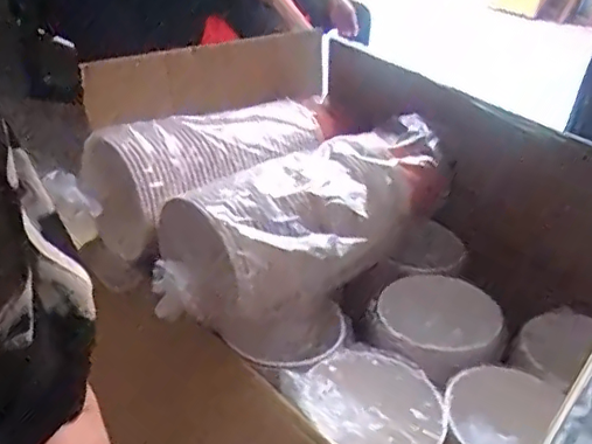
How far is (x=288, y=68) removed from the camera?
3.330 ft

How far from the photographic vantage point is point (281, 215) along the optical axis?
0.748m

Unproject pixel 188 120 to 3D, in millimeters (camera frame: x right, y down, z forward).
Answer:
(-138, -130, 845)

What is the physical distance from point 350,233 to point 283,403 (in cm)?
21.5

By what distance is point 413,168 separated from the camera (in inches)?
34.07

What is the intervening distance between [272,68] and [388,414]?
544mm

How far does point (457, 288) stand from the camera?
0.899 meters

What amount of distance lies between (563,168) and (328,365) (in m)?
0.443

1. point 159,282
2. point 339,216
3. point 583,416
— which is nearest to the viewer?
point 583,416

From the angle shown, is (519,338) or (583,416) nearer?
(583,416)

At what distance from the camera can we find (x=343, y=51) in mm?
1083

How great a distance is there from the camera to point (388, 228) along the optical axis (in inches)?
34.18

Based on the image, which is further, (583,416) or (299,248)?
(299,248)

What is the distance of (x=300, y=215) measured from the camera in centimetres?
76.6

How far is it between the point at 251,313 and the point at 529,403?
357 millimetres

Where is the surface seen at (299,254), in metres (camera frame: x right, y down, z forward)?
(0.004, 0.036, 0.732)

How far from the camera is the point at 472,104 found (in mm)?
905

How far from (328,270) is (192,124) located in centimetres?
27.1

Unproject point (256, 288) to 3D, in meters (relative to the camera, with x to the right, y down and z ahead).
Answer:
(-0.042, 0.070, 0.702)

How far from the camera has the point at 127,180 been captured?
801mm

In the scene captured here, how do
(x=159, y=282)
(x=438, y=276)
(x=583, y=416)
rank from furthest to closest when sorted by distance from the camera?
(x=438, y=276) → (x=159, y=282) → (x=583, y=416)

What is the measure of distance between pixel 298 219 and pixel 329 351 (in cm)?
16.4

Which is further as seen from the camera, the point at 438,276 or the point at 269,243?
the point at 438,276
